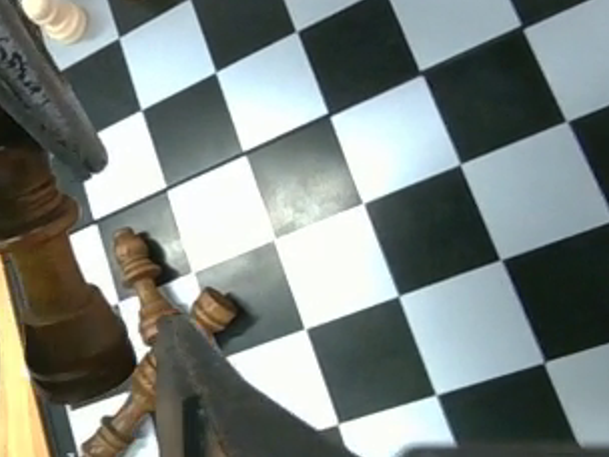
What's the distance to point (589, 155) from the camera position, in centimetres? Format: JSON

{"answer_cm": 27.2}

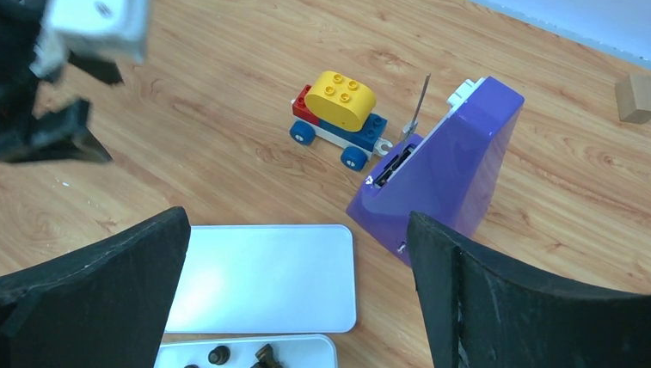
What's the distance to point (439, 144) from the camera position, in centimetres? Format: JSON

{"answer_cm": 22.5}

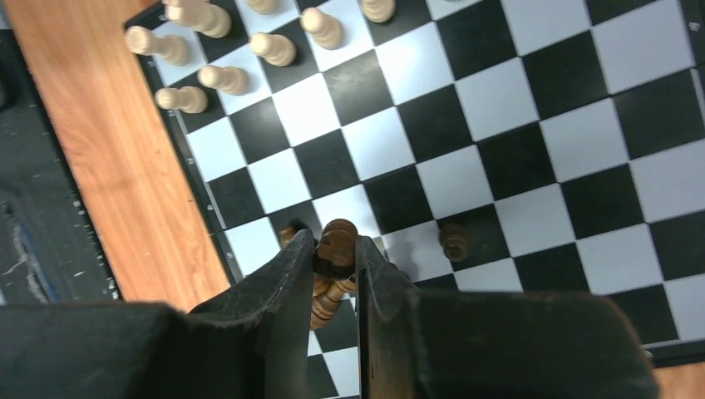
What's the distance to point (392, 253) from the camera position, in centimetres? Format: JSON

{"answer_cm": 20.4}

